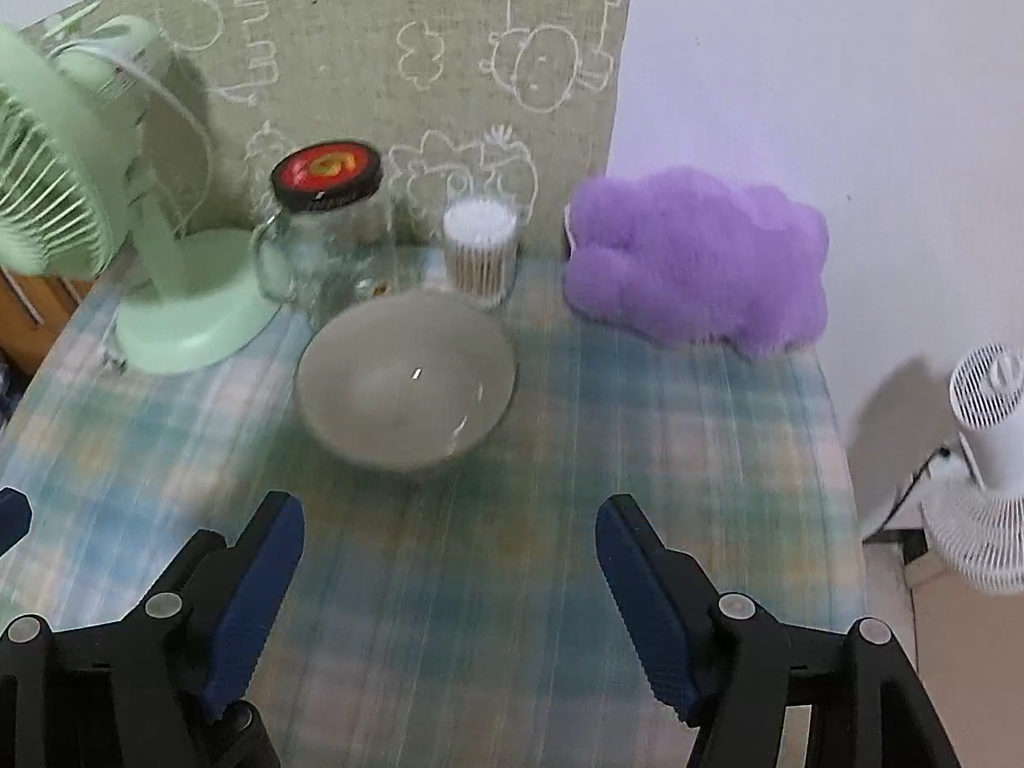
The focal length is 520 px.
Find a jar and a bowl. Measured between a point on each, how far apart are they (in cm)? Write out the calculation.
Jar: pixel (324, 255), depth ≈ 31.1 cm
Bowl: pixel (403, 383), depth ≈ 32.8 cm
Offset in the image plane ≈ 9.4 cm
Depth offset = 32.8 − 31.1 = 1.7 cm
Distance = √(offset in the image plane² + depth offset²) = √(9.4² + 1.7²) = 9.6 cm
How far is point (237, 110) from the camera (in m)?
0.375
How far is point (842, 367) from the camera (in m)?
0.483
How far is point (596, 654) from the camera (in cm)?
24.6
